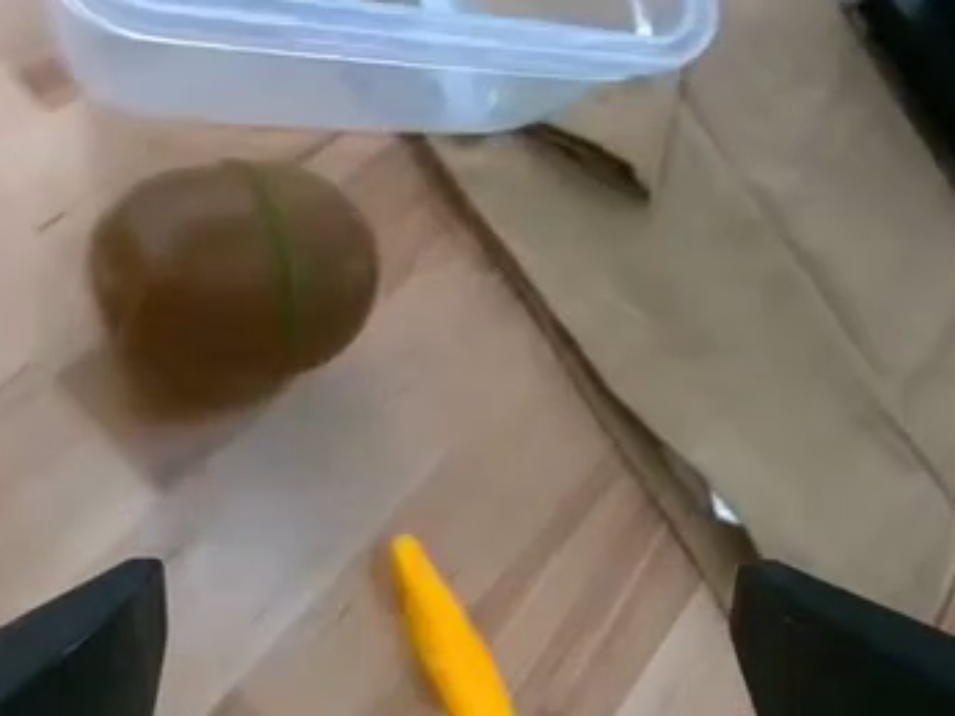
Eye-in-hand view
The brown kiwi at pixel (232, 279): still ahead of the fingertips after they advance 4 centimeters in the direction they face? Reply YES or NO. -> YES
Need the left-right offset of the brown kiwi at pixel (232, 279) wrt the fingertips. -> left 4.3 centimeters
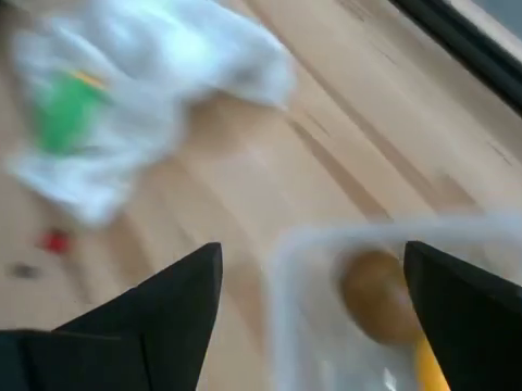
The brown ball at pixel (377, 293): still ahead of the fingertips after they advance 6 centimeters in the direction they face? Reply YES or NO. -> YES
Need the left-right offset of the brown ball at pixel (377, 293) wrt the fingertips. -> right 5.0 centimeters
